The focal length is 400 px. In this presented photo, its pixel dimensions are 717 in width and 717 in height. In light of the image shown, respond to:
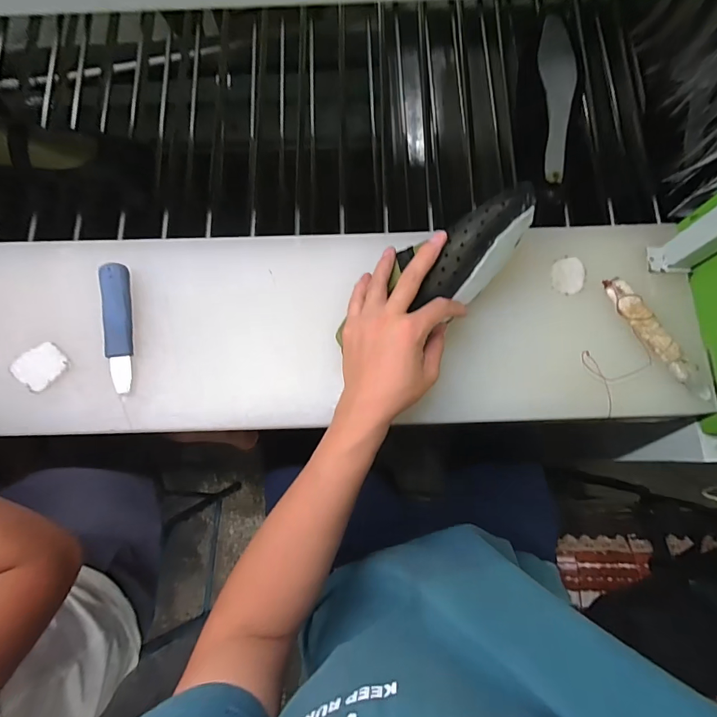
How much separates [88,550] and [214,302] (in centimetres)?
36.7

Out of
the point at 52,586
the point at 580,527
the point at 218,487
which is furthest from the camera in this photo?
the point at 218,487

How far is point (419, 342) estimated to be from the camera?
1.243 feet

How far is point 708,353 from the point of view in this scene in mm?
458

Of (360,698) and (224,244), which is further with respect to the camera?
(224,244)

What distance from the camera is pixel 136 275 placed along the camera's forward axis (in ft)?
1.632

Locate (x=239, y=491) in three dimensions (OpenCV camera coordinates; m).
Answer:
(-0.338, 0.378, 1.140)

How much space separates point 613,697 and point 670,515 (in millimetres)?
610

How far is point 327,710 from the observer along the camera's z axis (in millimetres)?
238

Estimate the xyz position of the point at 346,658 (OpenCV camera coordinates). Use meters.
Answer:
(-0.009, 0.224, 0.296)

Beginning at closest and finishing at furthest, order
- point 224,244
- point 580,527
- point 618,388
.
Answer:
point 618,388, point 224,244, point 580,527

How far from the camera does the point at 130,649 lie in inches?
21.67

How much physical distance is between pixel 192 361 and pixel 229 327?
0.191 ft

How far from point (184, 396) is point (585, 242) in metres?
0.521

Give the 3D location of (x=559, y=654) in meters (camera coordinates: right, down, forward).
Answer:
(0.112, 0.166, 0.221)

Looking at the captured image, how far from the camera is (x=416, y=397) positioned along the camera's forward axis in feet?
1.253

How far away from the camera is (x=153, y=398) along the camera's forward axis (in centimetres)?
46.8

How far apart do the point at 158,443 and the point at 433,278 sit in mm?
610

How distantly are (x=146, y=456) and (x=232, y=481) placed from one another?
47.4 cm

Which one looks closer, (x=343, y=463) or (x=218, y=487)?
(x=343, y=463)

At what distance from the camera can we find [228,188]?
0.728 meters

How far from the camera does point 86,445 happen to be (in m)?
0.628

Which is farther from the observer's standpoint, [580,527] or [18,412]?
[580,527]
